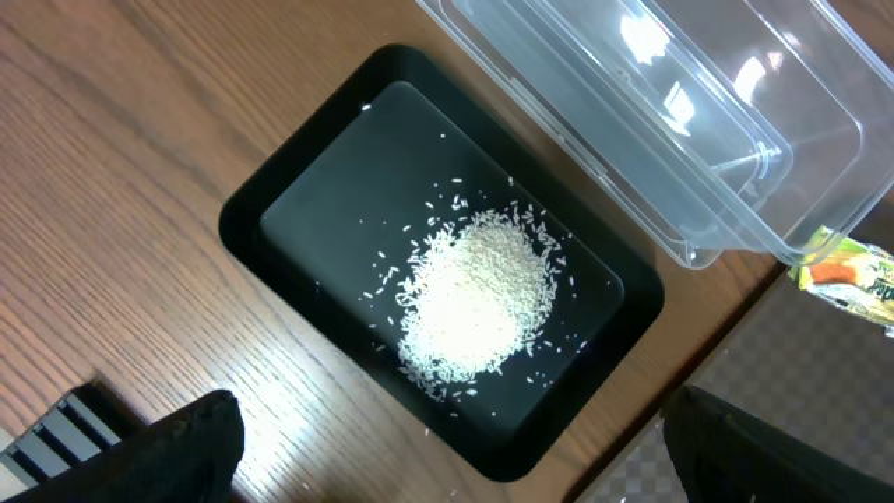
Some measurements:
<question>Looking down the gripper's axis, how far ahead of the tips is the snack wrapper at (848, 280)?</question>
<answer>Roughly 24.3 cm.</answer>
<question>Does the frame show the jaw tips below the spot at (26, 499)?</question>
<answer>No.</answer>
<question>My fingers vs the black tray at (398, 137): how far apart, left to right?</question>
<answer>3.9 cm to the left.</answer>
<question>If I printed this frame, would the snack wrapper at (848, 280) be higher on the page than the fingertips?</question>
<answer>Yes.</answer>
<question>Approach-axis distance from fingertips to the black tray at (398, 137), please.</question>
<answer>Roughly 28.1 cm.</answer>
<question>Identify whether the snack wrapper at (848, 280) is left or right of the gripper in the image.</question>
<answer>Right.</answer>
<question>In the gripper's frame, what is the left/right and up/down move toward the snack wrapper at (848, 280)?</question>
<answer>31.9 cm to the right; 10.6 cm down.</answer>
